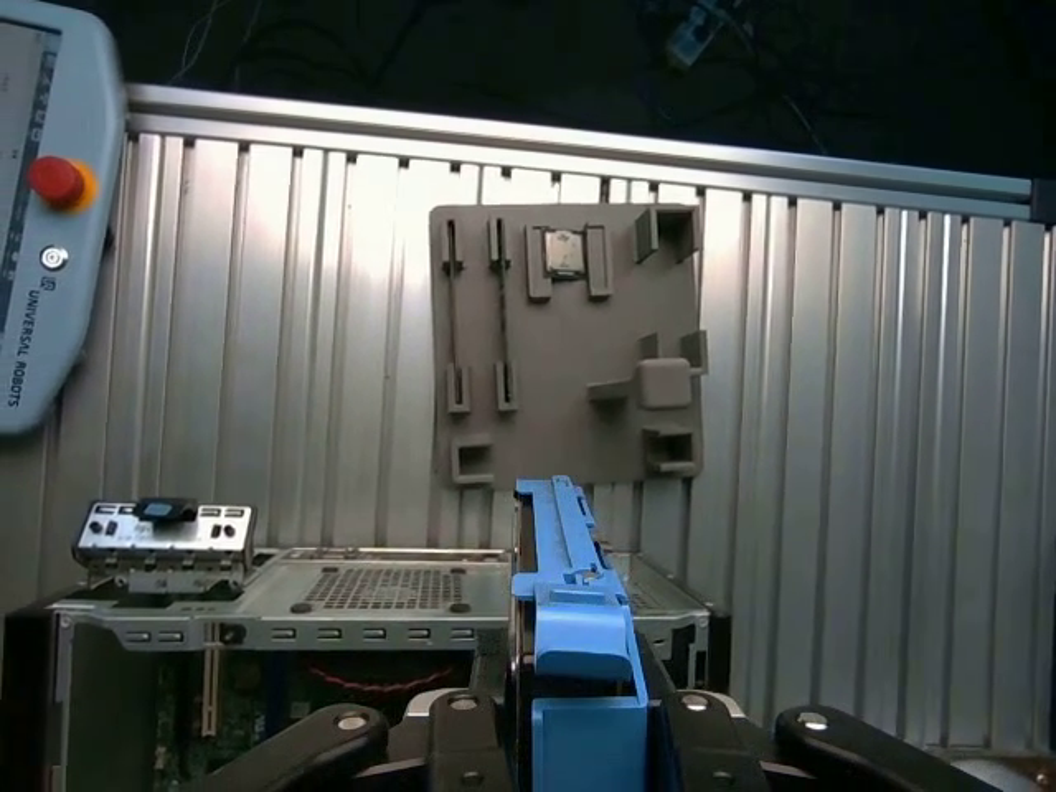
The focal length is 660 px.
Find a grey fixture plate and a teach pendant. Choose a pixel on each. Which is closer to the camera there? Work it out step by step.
Grey fixture plate: pixel (570, 347), depth ≈ 50.5 cm
Teach pendant: pixel (42, 216), depth ≈ 43.9 cm
Compare the depths: 43.9 < 50.5
Closer to the camera: teach pendant
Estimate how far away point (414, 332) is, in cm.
50.1
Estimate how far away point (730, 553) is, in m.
0.526
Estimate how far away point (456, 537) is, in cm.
50.2
